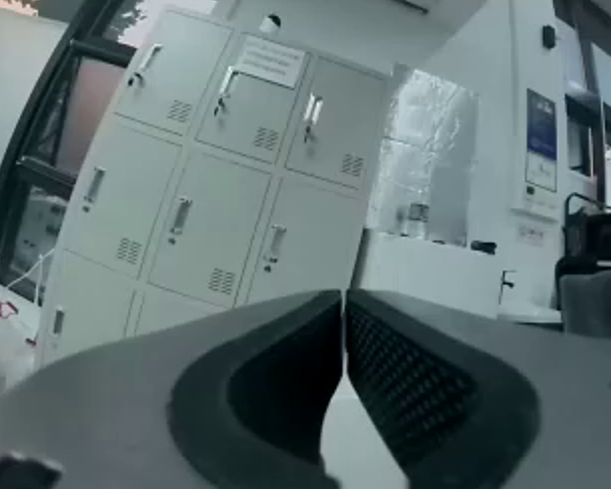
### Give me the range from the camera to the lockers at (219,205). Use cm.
90.2

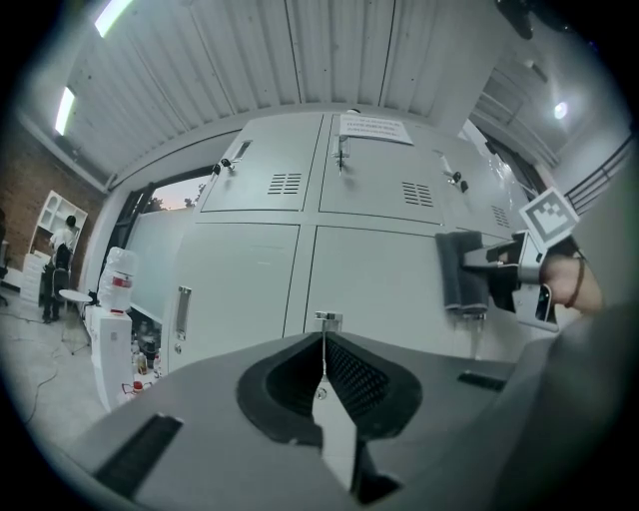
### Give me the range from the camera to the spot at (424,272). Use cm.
23.1

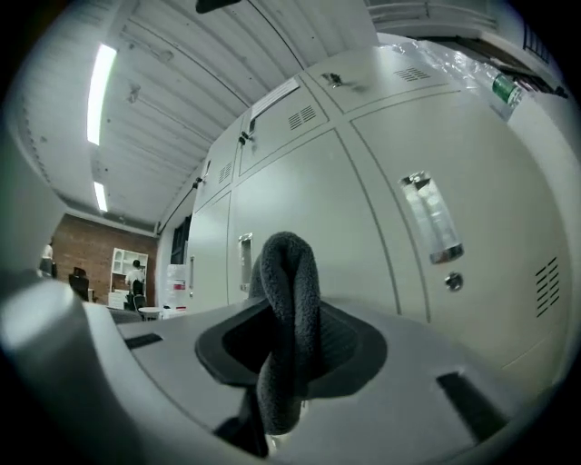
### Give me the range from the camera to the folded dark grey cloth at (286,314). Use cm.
8.2

